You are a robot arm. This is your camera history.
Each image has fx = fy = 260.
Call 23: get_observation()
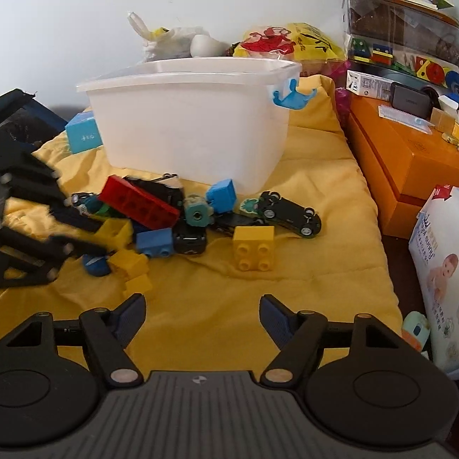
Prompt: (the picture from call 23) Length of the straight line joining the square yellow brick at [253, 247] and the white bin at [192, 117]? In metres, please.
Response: 0.149

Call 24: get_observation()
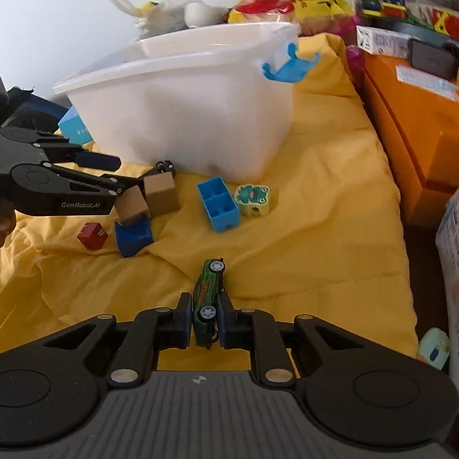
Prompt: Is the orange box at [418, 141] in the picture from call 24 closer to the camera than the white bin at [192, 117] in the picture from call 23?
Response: yes

